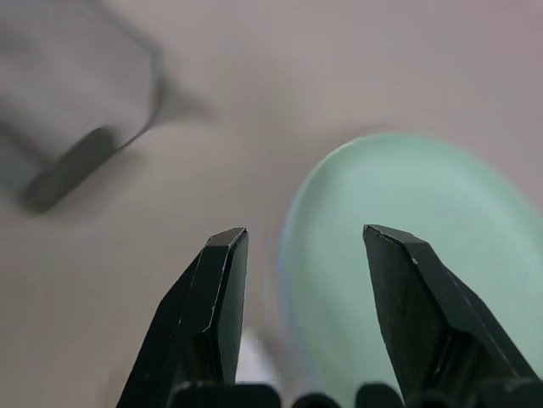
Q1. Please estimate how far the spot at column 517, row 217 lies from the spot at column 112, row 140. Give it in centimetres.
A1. 29.2

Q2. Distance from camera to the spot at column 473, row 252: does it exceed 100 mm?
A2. Yes.

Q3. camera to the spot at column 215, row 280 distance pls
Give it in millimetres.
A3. 71

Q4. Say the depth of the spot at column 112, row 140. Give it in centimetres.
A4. 19.5

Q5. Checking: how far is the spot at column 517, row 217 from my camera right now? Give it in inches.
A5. 10.0

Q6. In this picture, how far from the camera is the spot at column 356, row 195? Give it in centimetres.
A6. 21.6

